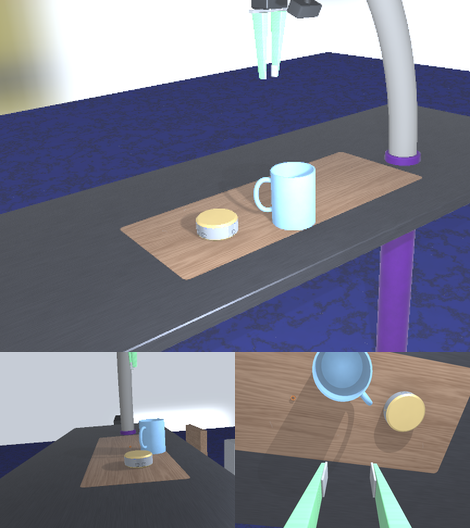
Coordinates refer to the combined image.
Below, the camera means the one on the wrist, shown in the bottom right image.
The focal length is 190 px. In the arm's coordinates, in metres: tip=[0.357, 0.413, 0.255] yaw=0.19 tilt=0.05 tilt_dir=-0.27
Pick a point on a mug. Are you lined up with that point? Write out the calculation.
Mug: at (343, 375)
Where the gripper would land: (343, 393)
Gap right in the picture ~ -0.001 m
Gap up in the picture ~ 0.038 m
Picture right, in the arm's axes = (cos(yaw), sin(yaw)) = (cos(0.19), sin(0.19)) = (0.982, 0.189)
Picture up, in the arm's axes = (-sin(yaw), cos(yaw)) = (-0.189, 0.982)
Move = gap right * picture right + gap up * picture up = -0.001 * (0.982, 0.189) + 0.038 * (-0.189, 0.982) = (-0.008, 0.037) m
Target = tip + move = (0.357, 0.413) + (-0.008, 0.037) = (0.349, 0.450) m
Distance to move = sqrt((-0.008)**2 + 0.037**2) = 0.038 m
Lined up (within 0.02 m)? 0.038 >= 0.02, so no
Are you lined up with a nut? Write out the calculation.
Nut: at (292, 398)
Where the gripper would land: (343, 393)
Gap right in the picture ~ -0.110 m
Gap up in the picture ~ -0.012 m
Picture right, in the arm's axes = (cos(yaw), sin(yaw)) = (cos(0.19), sin(0.19)) = (0.982, 0.189)
Picture up, in the arm's axes = (-sin(yaw), cos(yaw)) = (-0.189, 0.982)
Move = gap right * picture right + gap up * picture up = -0.110 * (0.982, 0.189) + (-0.012) * (-0.189, 0.982) = (-0.106, -0.033) m
Target = tip + move = (0.357, 0.413) + (-0.106, -0.033) = (0.251, 0.380) m
Distance to move = sqrt((-0.106)**2 + (-0.033)**2) = 0.111 m
Lined up (within 0.02 m)? 0.111 >= 0.02, so no
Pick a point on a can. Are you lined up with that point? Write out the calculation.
Can: at (404, 411)
Where the gripper would land: (343, 393)
Gap right in the picture ~ 0.128 m
Gap up in the picture ~ -0.030 m
Picture right, in the arm's axes = (cos(yaw), sin(yaw)) = (cos(0.19), sin(0.19)) = (0.982, 0.189)
Picture up, in the arm's axes = (-sin(yaw), cos(yaw)) = (-0.189, 0.982)
Move = gap right * picture right + gap up * picture up = 0.128 * (0.982, 0.189) + (-0.030) * (-0.189, 0.982) = (0.131, -0.005) m
Target = tip + move = (0.357, 0.413) + (0.131, -0.005) = (0.488, 0.408) m
Distance to move = sqrt(0.131**2 + (-0.005)**2) = 0.131 m
Lined up (within 0.02 m)? 0.131 >= 0.02, so no
